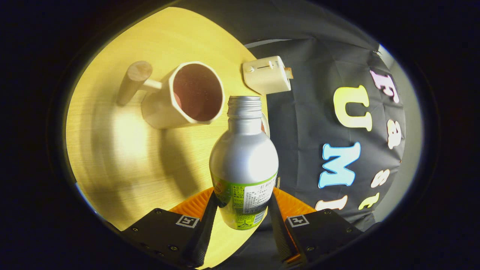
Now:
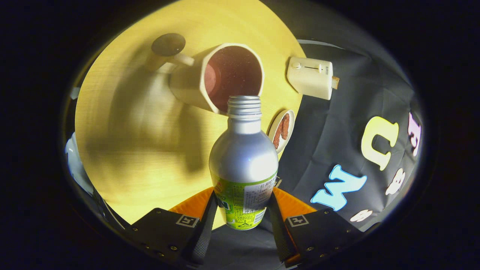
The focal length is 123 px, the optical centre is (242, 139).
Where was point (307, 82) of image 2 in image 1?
[265, 81]
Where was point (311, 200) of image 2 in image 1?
[318, 185]
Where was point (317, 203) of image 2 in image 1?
[325, 187]
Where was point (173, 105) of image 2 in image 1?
[150, 134]
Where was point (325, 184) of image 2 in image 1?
[324, 166]
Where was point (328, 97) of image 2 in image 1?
[289, 88]
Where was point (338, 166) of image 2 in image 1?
[326, 145]
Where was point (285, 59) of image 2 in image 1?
[238, 67]
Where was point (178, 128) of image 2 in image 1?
[163, 155]
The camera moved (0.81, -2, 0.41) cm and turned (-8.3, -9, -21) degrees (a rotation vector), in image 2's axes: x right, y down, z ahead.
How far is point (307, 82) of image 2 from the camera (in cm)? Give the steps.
Match in image 1: (265, 81)
Lens distortion: too large to triangulate
Depth by eye ≈ 31.9 cm
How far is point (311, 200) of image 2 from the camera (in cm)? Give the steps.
Match in image 1: (318, 185)
Lens distortion: too large to triangulate
Depth by eye ≈ 61.6 cm
